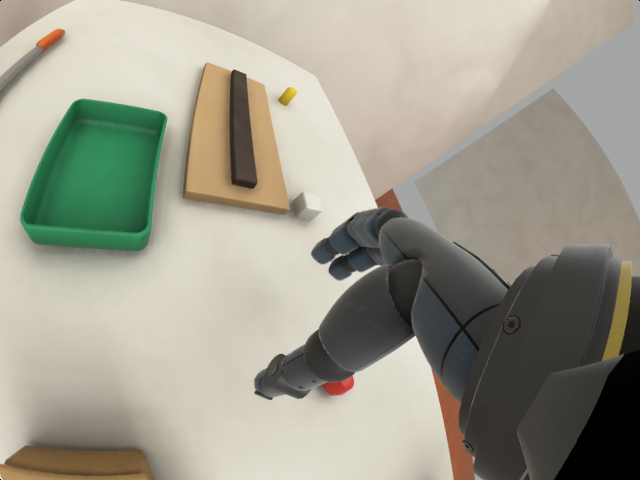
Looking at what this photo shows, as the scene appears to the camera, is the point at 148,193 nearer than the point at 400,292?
No

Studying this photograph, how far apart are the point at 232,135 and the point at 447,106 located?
3.919 ft

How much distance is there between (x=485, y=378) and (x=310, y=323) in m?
0.19

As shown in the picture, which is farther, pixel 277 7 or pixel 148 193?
pixel 277 7

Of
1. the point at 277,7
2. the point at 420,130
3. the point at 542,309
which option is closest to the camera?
the point at 542,309

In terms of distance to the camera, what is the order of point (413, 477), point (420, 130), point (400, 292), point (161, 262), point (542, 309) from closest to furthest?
point (542, 309) → point (400, 292) → point (161, 262) → point (413, 477) → point (420, 130)

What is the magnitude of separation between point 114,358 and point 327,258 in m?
0.17

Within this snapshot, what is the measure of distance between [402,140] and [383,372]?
121.9cm

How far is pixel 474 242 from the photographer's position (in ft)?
9.66

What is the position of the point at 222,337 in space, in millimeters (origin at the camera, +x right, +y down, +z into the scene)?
(-71, 71, 156)

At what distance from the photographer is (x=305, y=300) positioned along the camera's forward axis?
0.22 metres

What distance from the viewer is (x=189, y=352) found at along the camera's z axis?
5.29 inches

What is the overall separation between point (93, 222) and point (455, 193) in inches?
151.62

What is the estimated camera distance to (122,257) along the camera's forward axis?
128 millimetres

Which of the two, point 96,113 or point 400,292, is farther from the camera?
point 96,113

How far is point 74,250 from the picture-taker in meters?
0.10

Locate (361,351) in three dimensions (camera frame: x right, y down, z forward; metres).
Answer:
(0.013, 0.036, 0.071)

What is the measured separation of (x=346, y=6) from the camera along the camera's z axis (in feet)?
1.61

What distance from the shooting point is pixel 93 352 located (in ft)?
0.29

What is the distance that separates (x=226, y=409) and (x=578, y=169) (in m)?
3.99

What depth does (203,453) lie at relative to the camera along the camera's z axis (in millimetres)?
101

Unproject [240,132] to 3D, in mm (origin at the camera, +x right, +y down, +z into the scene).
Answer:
(-86, -116, 232)

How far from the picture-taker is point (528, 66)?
0.69m
